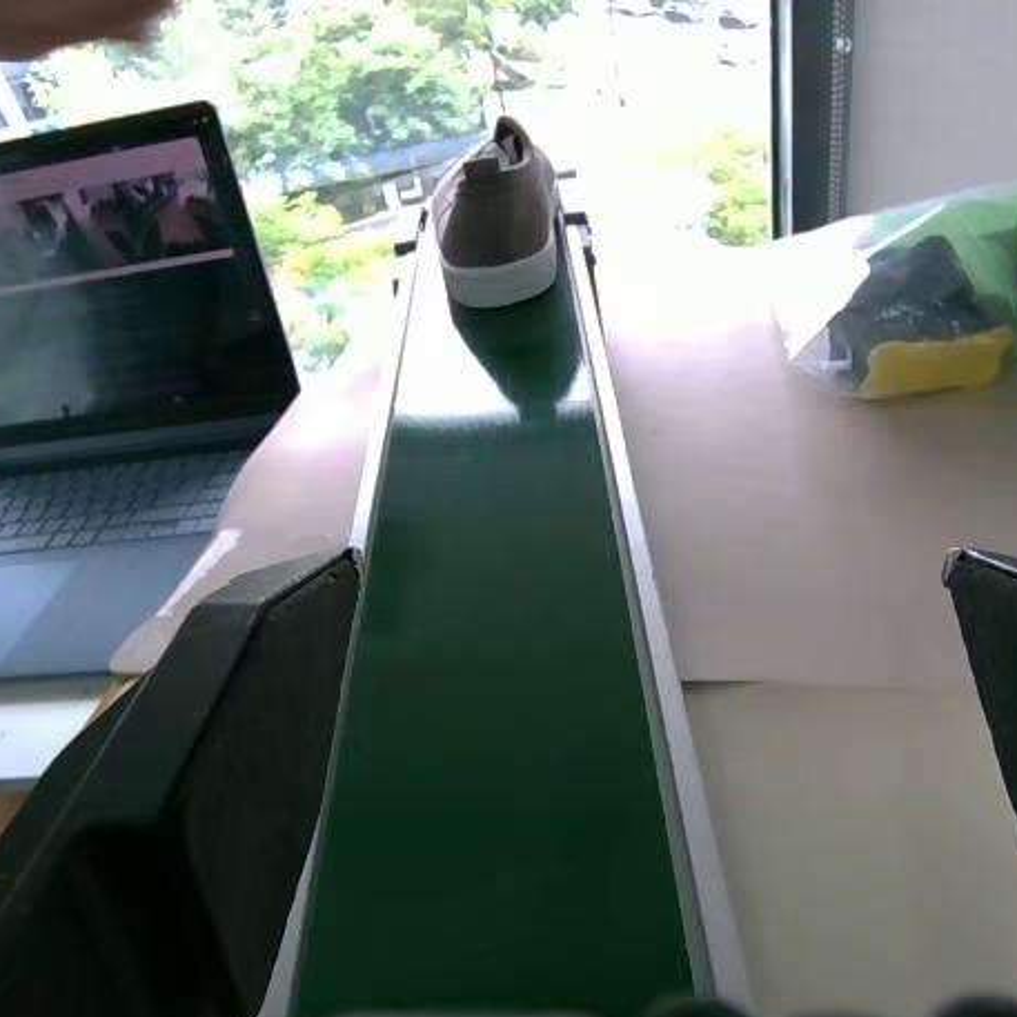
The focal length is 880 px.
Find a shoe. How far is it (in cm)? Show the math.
Pixel: (499, 212)
Edge pixels: (477, 150), (521, 301)
Span in pixels = √((521 − 477)² + (301 − 150)²) = 157 px
True span ≈ 6.7 cm
Depth = focal length × true span / span in pixels = 880 × 6.7 / 157 = 37.6 cm
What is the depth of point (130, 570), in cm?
46.5
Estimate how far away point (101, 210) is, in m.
0.539
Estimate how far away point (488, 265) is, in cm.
37.2
